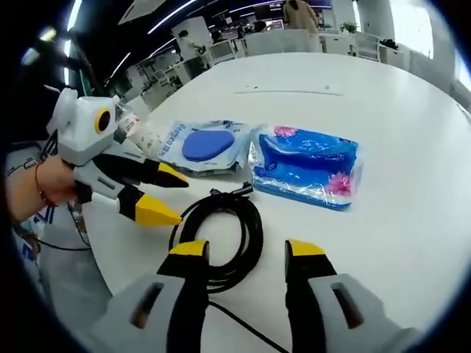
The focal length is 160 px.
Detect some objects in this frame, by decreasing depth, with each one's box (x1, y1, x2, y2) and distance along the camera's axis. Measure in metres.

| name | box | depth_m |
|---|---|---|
| office chair | [154, 70, 170, 86] | 3.554 |
| white desk | [164, 62, 191, 85] | 3.197 |
| office chair | [209, 40, 236, 65] | 2.141 |
| clear plastic bag | [116, 102, 141, 135] | 0.275 |
| white wet wipes pack | [157, 120, 256, 175] | 0.256 |
| blue plastic packet | [249, 126, 361, 210] | 0.176 |
| coiled black cable | [169, 182, 263, 293] | 0.130 |

